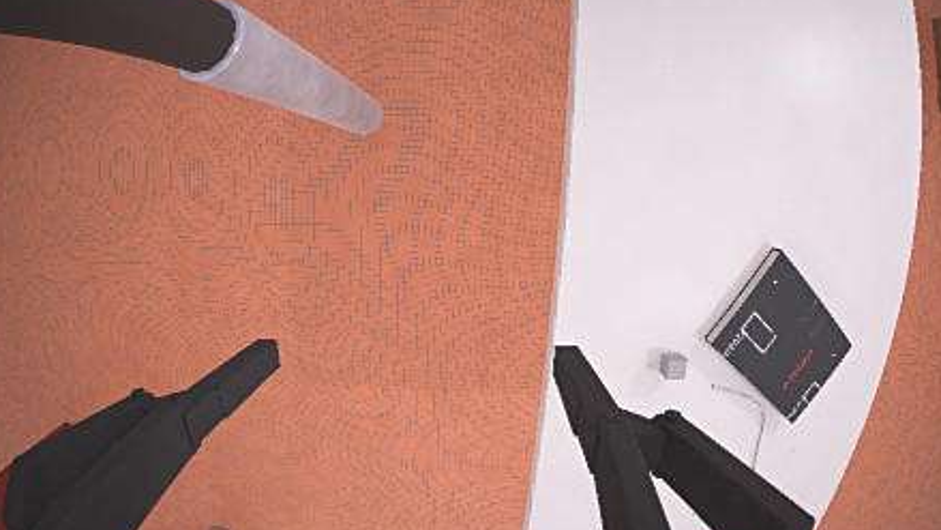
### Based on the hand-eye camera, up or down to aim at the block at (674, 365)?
down

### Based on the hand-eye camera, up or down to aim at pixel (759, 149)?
up

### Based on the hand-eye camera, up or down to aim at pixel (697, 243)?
up

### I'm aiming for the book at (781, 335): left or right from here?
right

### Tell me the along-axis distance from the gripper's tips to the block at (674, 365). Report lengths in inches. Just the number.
9.4

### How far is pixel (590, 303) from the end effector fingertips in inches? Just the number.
11.5

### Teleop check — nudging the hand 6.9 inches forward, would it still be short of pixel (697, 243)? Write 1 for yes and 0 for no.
1

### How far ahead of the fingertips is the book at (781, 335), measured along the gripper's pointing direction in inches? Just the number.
9.5

